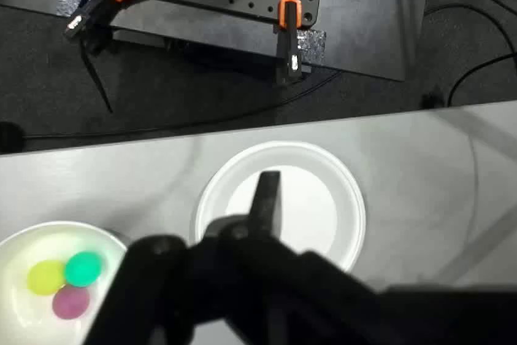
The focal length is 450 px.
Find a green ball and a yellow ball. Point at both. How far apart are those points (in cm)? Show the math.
Green ball: pixel (83, 266), depth ~ 51.5 cm
Yellow ball: pixel (45, 275), depth ~ 51.6 cm
Difference across the image ~ 4.5 cm
Depth difference = 51.6 - 51.5 = 0.1 cm
Distance = sqrt(difference across the image**2 + depth difference**2) = sqrt(4.5**2 + 0.1**2) = 4.5 cm
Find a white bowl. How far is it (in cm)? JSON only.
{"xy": [13, 319], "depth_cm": 50.8}
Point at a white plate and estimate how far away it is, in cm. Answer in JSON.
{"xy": [324, 210], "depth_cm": 61.6}
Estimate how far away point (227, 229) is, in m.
0.116
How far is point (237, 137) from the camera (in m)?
0.601
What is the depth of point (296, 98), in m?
1.421
